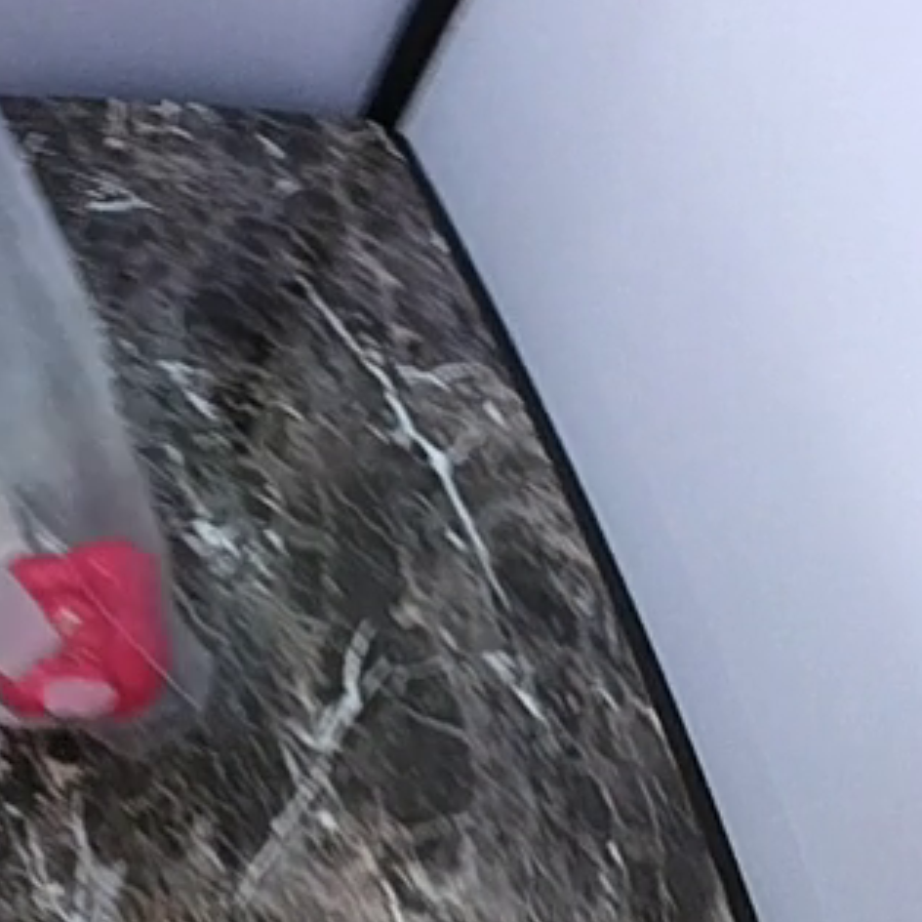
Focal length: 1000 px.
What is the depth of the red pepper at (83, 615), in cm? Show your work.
Actual size ≈ 6.5 cm
Edges: (83, 545), (83, 718)
Apparent size = 718 − 545 = 173 px
Depth = focal length × actual size / apparent size = 1000 × 6.5 / 173 = 37.6 cm
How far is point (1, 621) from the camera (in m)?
0.341
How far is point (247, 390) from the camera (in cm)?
58.3
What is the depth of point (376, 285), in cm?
66.9
